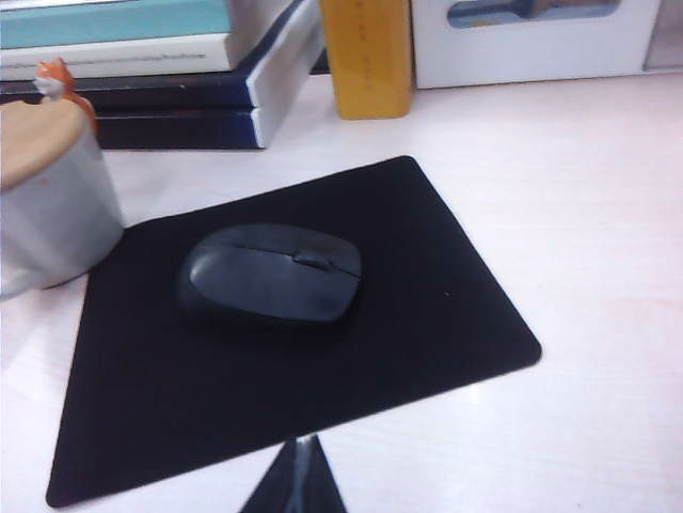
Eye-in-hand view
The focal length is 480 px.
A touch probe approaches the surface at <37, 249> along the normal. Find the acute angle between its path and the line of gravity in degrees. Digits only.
80
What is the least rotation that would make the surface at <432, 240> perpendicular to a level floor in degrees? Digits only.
90
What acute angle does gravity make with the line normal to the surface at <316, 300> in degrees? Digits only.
38
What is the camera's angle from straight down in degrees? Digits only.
46
